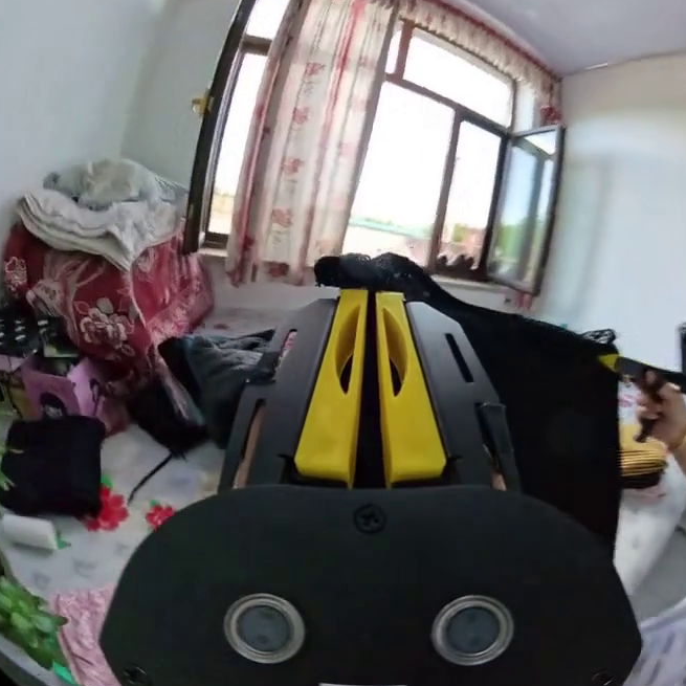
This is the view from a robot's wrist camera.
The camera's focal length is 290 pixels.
* **depth at point (275, 244):** 1.79 m
* **depth at point (529, 194):** 2.03 m
* **depth at point (306, 95):** 1.40 m
* **depth at point (493, 247):** 2.35 m
